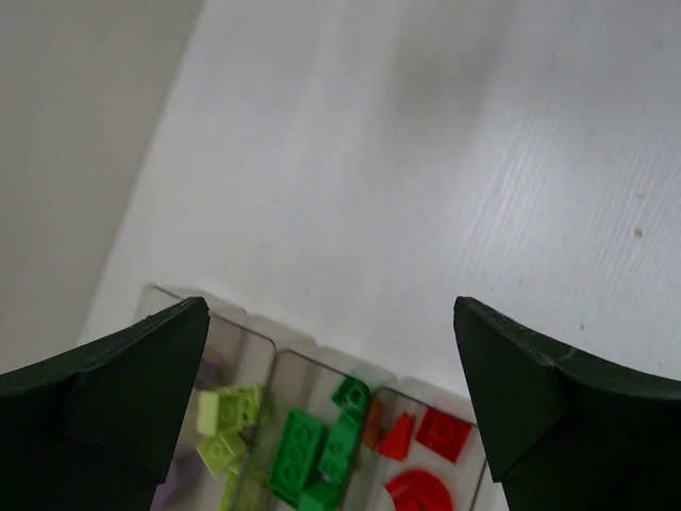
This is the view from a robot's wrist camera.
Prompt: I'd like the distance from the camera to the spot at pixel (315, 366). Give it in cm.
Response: About 35.5 cm.

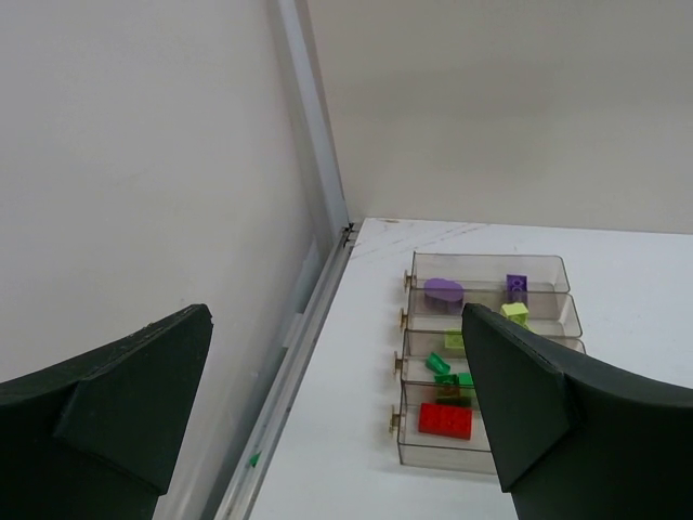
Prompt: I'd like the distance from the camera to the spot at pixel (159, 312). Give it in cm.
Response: About 44.2 cm.

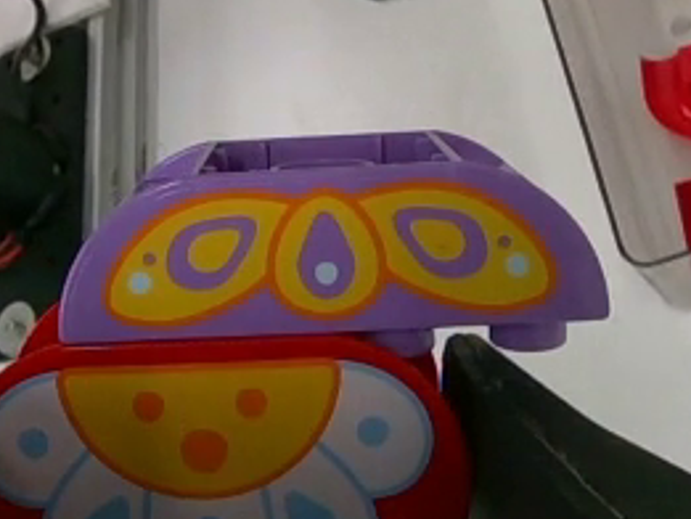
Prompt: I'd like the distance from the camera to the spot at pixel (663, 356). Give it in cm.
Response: About 39.3 cm.

